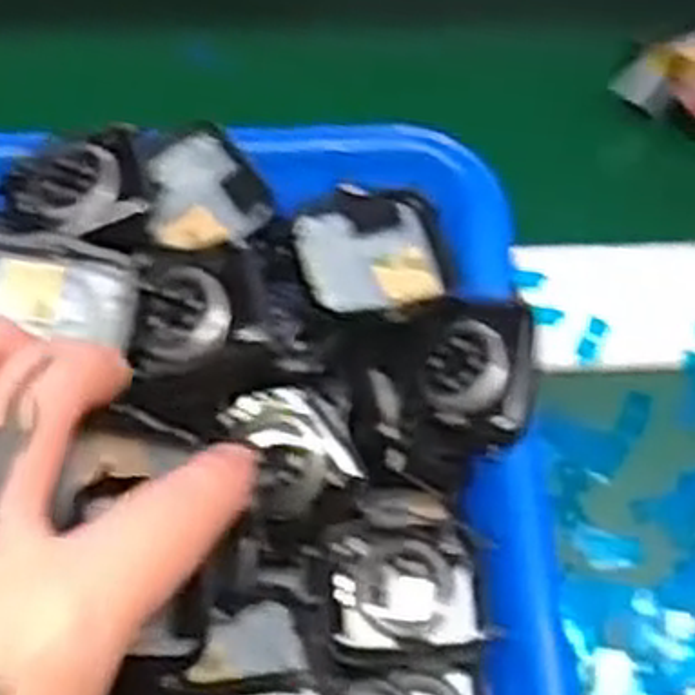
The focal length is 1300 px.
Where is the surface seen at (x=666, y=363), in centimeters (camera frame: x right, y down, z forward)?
(9.5, 0.4, 39.2)

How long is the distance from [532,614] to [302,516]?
0.06 meters

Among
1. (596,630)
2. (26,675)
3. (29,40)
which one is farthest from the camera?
(29,40)

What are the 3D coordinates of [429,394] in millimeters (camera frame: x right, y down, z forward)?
(22, 12, 351)

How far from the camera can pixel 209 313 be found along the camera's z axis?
0.33 meters

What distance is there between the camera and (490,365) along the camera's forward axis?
1.136 feet

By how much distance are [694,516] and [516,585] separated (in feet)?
0.21

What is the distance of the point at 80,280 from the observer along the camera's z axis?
336 millimetres

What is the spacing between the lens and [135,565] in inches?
9.94

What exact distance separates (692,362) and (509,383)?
0.253 ft

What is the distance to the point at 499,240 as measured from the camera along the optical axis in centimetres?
37.8

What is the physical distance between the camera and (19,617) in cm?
23.1

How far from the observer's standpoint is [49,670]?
9.02 inches

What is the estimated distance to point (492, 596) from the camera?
1.108 ft

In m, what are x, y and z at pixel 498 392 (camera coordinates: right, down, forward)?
(0.039, 0.011, 0.344)

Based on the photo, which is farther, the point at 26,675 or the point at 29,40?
the point at 29,40

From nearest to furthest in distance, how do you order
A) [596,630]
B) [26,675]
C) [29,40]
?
[26,675] < [596,630] < [29,40]

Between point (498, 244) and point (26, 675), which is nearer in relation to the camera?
point (26, 675)

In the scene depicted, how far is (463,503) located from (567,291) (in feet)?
0.27

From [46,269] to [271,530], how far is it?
88mm

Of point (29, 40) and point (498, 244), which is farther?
point (29, 40)

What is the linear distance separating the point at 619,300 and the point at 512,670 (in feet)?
0.40

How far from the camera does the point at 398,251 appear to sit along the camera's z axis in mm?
366
